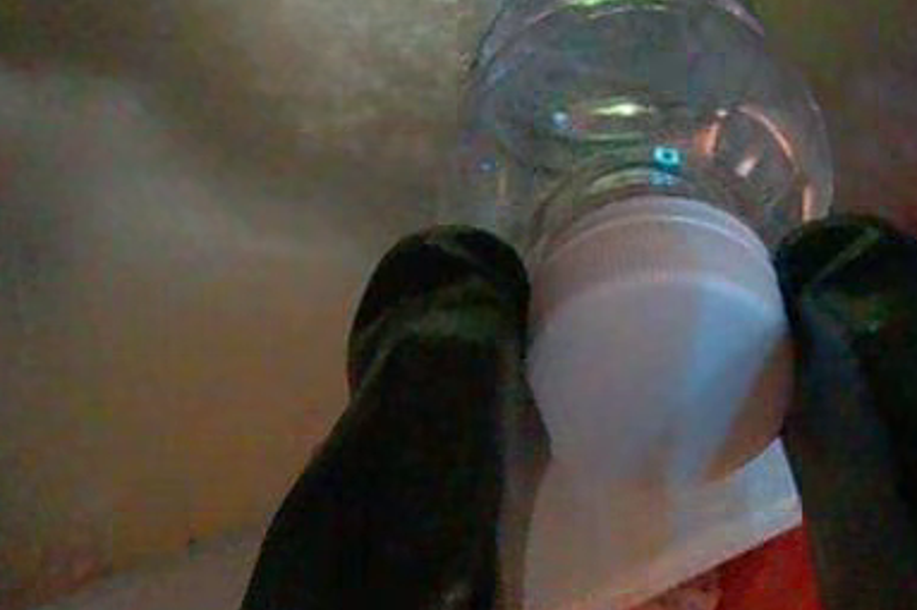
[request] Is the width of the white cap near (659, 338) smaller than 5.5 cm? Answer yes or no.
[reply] yes
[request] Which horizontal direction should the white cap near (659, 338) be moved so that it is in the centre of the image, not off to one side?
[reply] left
